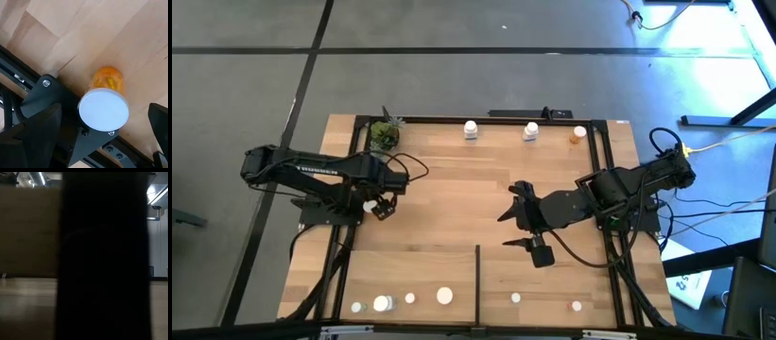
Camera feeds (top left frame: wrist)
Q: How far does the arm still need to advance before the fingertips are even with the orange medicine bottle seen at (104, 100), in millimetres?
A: 22
